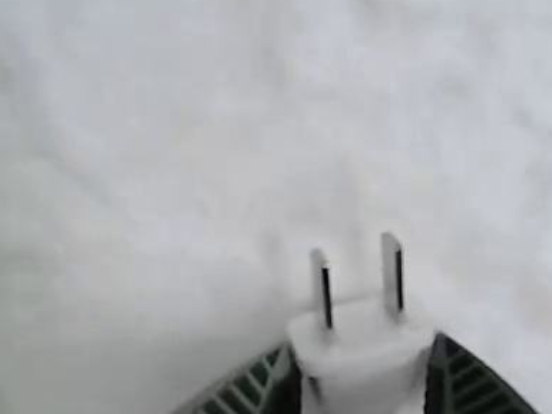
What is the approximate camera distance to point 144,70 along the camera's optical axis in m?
0.108

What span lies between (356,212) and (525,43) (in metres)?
0.039

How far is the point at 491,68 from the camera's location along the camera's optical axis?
0.338 ft

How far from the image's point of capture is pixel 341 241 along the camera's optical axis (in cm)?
11.6

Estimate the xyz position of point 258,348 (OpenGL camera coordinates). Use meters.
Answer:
(-0.003, -0.028, -0.126)

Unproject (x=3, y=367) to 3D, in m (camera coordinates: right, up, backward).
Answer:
(-0.053, -0.032, -0.132)

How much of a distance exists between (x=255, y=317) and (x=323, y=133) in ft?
0.126

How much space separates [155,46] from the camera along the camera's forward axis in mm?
107

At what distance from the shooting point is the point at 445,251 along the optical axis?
115 millimetres

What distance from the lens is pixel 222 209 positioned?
4.57 inches

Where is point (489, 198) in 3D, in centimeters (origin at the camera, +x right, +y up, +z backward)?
(3.7, 0.2, -11.1)

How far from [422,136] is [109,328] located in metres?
0.069

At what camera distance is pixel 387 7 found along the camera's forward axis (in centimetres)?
10.1

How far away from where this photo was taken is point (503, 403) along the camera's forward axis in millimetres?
100

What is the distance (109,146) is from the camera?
0.114m

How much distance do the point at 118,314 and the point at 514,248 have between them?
0.246 feet

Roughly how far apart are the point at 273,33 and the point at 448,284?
5.4cm

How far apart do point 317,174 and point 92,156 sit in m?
0.039
